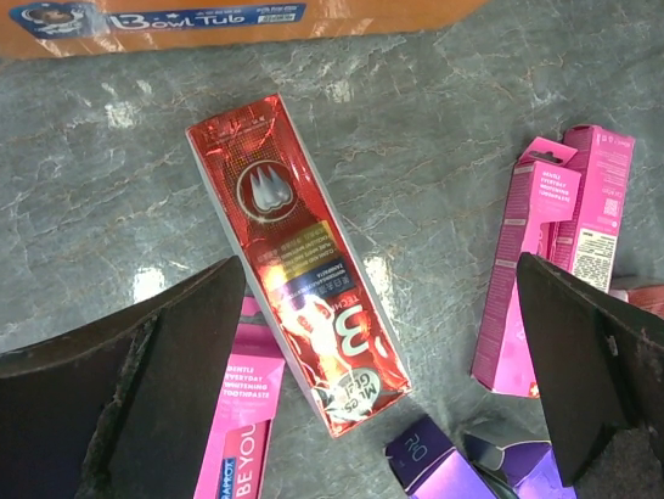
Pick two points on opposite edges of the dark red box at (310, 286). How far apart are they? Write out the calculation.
Actual size ≈ 19.4 cm
Opposite edges: (228, 113), (372, 416)
Size in pixels = √((372 - 228)² + (416 - 113)²) = 335 px
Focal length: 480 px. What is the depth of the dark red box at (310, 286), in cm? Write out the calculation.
Depth = focal length · actual size / size in pixels = 480 · 19.4 / 335 = 27.8 cm
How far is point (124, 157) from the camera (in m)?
0.28
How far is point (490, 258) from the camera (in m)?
0.35
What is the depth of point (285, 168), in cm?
27.0
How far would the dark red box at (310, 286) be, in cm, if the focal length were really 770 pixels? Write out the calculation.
Depth = focal length · actual size / size in pixels = 770 · 19.4 / 335 = 44.6 cm
